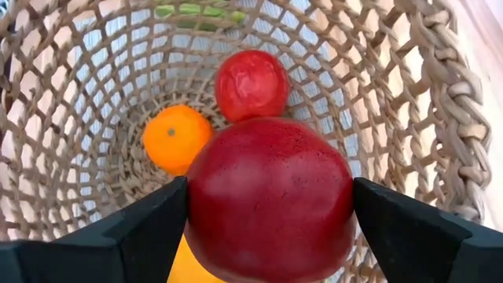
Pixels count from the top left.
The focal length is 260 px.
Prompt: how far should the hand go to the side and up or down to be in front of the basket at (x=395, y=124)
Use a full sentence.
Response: Aligning the claw with the basket at (x=395, y=124) in the gripper's own frame takes 0.09 m to the right and 0.00 m up.

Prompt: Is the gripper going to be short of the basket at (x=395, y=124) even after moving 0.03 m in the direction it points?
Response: yes

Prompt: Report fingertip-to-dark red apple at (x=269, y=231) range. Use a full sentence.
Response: Measured at the fingertips, my distance to the dark red apple at (x=269, y=231) is 0.02 m.

